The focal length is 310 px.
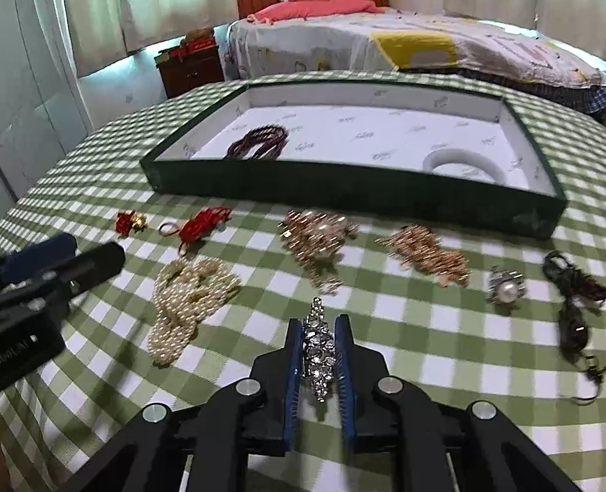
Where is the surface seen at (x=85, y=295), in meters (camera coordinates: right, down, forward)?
(-0.159, 0.035, 0.179)

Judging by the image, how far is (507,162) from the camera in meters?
0.224

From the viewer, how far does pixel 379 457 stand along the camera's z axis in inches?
3.72

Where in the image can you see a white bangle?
(463, 160)

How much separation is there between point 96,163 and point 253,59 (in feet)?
4.483

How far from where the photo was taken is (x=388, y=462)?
92 millimetres

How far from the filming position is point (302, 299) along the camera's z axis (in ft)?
0.514

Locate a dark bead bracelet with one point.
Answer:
(259, 141)

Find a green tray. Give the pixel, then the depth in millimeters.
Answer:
(351, 182), 184 millimeters

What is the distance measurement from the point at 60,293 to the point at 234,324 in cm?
8.7

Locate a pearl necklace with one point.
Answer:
(188, 300)

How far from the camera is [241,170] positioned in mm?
205

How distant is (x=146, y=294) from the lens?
17.3 cm

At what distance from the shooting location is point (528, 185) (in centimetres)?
19.7

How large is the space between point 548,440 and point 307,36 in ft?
3.172

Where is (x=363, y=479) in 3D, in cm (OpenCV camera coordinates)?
(2.2, 8.8, 8.9)

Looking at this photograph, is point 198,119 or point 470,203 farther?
point 198,119

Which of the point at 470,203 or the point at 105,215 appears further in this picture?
the point at 105,215

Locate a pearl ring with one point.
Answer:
[505,290]

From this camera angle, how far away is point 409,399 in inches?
2.72

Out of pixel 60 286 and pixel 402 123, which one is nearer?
pixel 60 286

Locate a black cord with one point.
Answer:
(573, 332)

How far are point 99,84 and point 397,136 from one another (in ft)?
8.756
